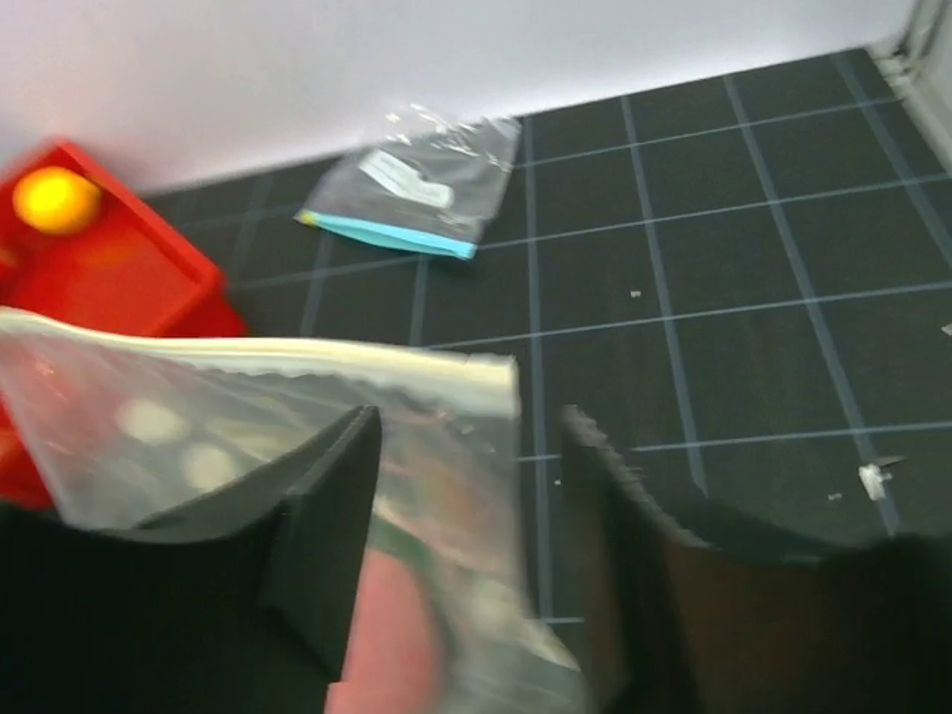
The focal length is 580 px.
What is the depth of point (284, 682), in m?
0.088
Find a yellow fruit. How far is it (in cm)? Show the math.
Pixel: (57, 201)
Edge pixels: (14, 200), (98, 200)
Apparent span = 98 - 14 = 84 px
Actual span ≈ 9.8 cm
Distance from the camera = focal length · actual span / apparent span = 580 · 9.8 / 84 = 67.7 cm
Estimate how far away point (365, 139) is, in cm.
67.5
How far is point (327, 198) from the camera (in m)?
0.615
